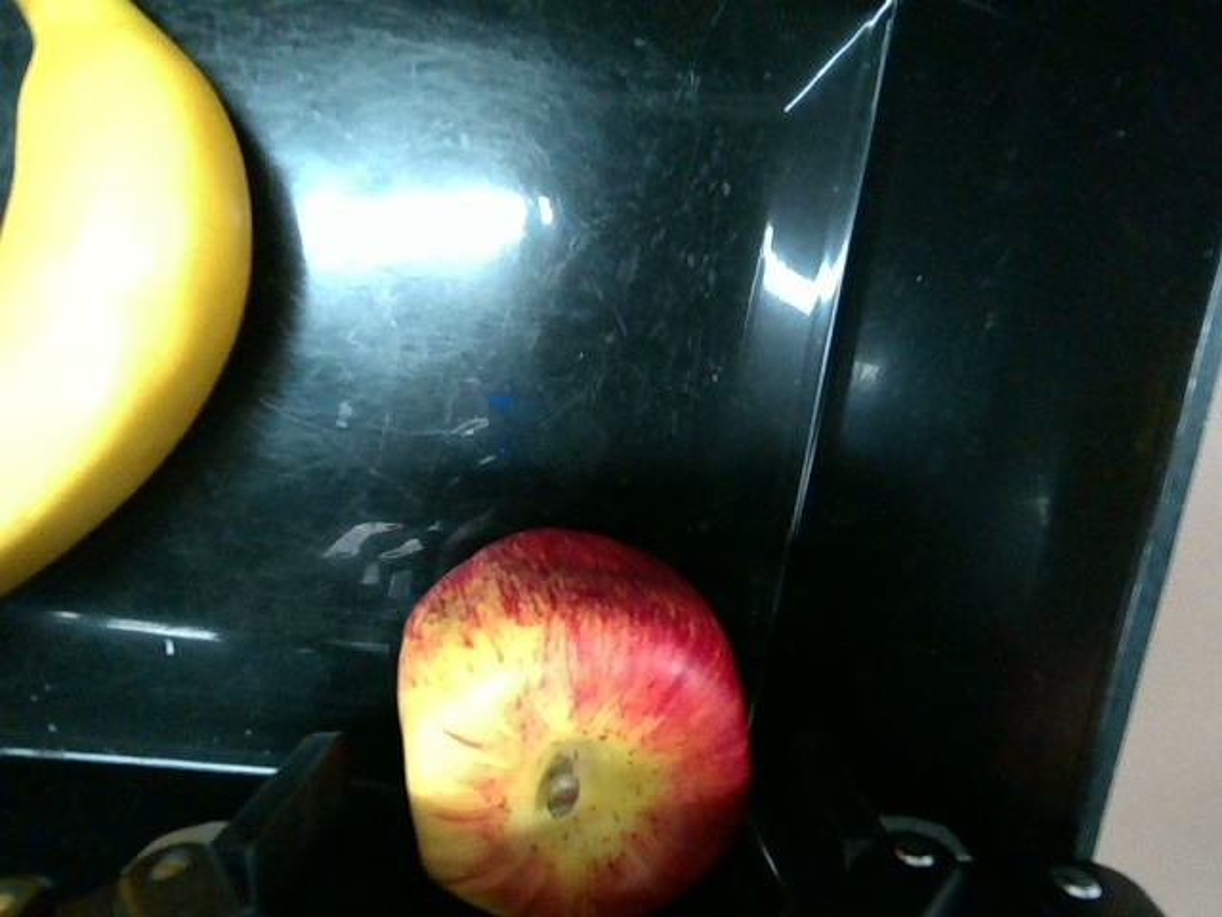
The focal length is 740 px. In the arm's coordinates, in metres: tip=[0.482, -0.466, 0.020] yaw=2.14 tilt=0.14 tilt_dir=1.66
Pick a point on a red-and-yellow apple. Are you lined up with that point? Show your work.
Red-and-yellow apple: at (575, 734)
Going straight down, the gripper lands at: (570, 746)
Gap right in the picture: about -0.001 m
Gap up in the picture: about 0.022 m
Picture right, in the arm's axes = (cos(yaw), sin(yaw)) = (cos(2.14), sin(2.14)) = (-0.539, 0.842)
Picture up, in the arm's axes = (-sin(yaw), cos(yaw)) = (-0.842, -0.539)
Move = gap right * picture right + gap up * picture up = -0.001 * (-0.539, 0.842) + 0.022 * (-0.842, -0.539) = (-0.018, -0.013) m
New position = tip + move = (0.482, -0.466) + (-0.018, -0.013) = (0.464, -0.479) m
Distance to move = sqrt((-0.018)^2 + (-0.013)^2) = 0.022 m
Lined up (within 0.02 m)? 0.022 >= 0.02, so no
